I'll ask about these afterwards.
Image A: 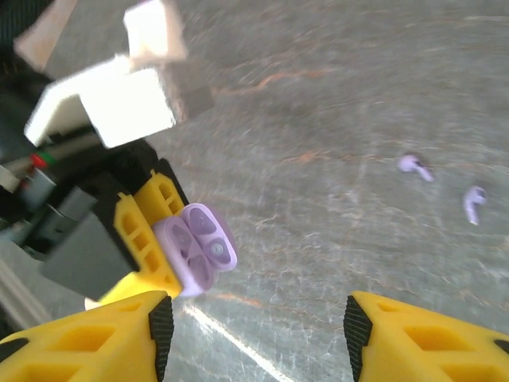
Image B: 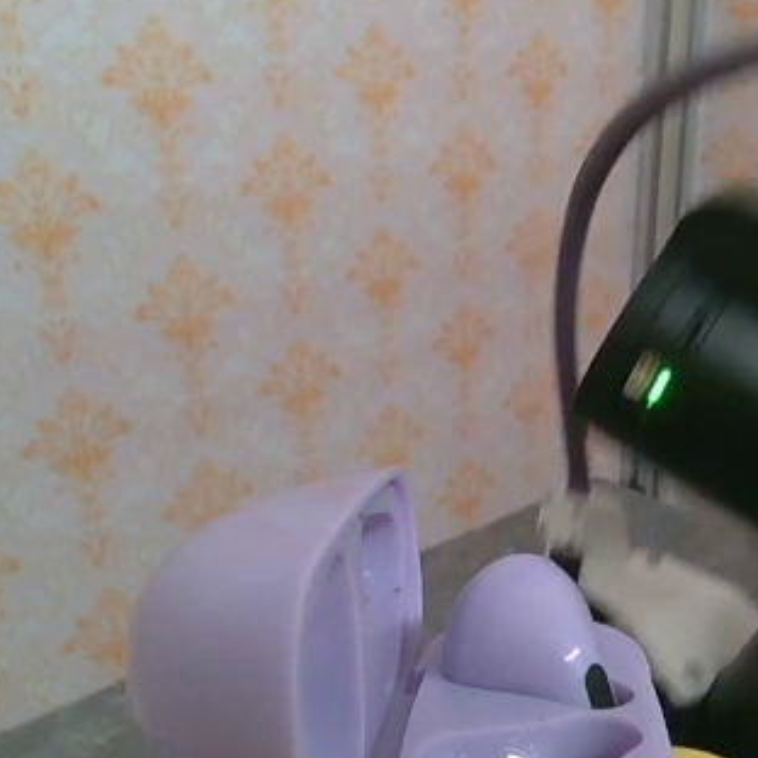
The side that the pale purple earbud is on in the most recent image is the right.
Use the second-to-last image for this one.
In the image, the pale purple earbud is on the right.
